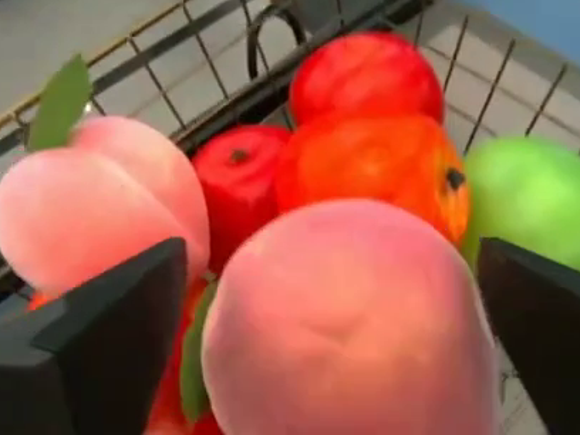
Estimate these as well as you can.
**To switch this shot from landscape to portrait, suppose you rotate it a quarter turn to the left, counterclockwise. Would the green apple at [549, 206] then sit below or above the peach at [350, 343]?**
above

**With left and right reversed by mistake, which of the peach or the green apple would be picked as 'the one on the left'?**
the green apple

**With scissors working up from the picture's bottom, which of the green apple or the peach do they reach first?**
the peach

